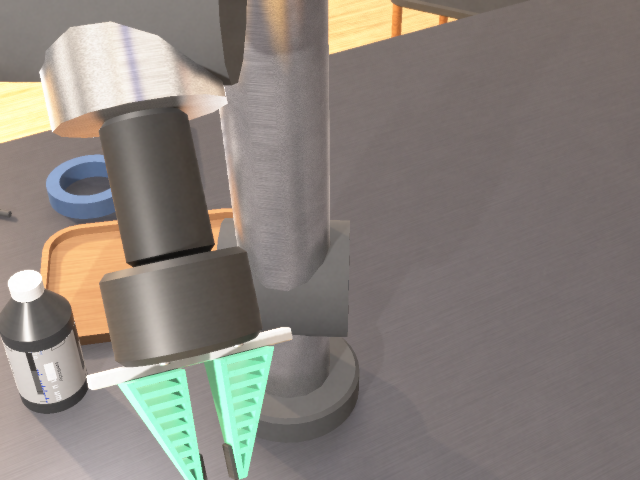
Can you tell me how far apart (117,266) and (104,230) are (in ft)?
0.23

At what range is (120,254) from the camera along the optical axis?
1086 millimetres

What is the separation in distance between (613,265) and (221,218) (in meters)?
0.48

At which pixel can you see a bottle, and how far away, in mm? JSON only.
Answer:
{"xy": [42, 345], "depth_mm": 843}

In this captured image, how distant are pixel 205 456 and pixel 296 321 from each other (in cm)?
17.5

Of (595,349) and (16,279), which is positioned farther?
(595,349)

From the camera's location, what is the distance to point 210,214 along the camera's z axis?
113.0 centimetres

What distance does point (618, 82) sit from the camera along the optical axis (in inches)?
55.30

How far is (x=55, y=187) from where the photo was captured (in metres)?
1.16

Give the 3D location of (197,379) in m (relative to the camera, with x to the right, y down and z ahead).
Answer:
(-0.126, 0.144, 0.935)

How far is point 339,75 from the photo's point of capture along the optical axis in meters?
1.43

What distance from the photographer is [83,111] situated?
0.38 m

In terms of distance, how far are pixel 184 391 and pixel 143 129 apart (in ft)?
0.38

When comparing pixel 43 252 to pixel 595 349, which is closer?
pixel 595 349

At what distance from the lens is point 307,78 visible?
23.94 inches

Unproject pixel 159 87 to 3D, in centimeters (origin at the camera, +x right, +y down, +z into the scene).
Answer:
(-6.8, -6.4, 38.3)

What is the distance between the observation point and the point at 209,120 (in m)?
1.33
